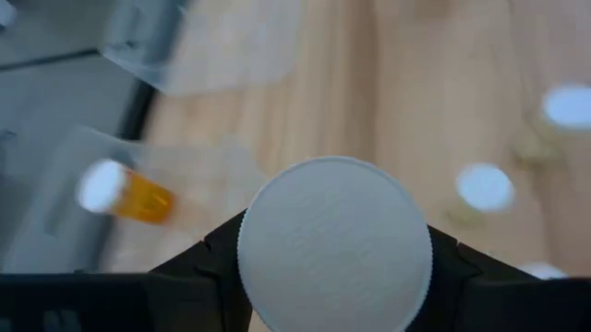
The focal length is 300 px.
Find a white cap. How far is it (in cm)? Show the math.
Location: (102, 184)
Opposite edges: (88, 210), (113, 161)
Span in the image = sqrt((113 - 88)**2 + (210 - 161)**2) = 55 px
True span ~ 4.7 cm
Distance = focal length * true span / span in the image = 300 * 4.7 / 55 = 25.6 cm
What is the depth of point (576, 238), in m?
0.199
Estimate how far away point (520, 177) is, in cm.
22.0
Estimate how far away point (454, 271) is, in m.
0.061
